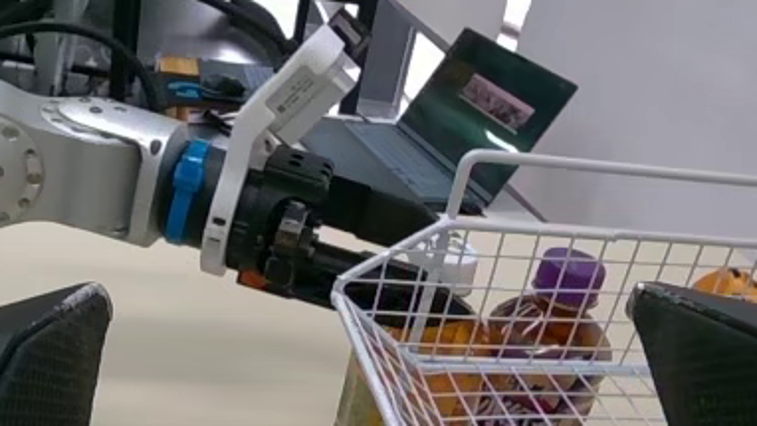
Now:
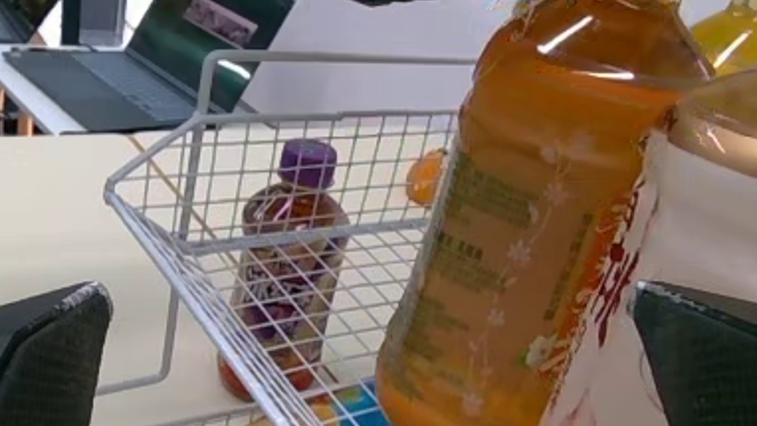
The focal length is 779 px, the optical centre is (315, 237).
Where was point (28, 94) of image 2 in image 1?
hidden
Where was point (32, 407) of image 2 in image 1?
on the gripper
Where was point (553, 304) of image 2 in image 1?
out of view
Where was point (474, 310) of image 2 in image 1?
out of view
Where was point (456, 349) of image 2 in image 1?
out of view
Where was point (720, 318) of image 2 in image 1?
on the gripper
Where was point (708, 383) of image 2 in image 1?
on the gripper
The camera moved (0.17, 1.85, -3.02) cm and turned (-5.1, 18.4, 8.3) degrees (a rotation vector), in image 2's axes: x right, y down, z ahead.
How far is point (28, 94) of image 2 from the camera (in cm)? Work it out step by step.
Same point in image 1: hidden, so can't triangulate
Estimated depth ≈ 122.6 cm
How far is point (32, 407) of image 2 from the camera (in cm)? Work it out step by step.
Same point in image 1: it moves with the camera, so can't triangulate
Estimated depth ≈ 7.5 cm
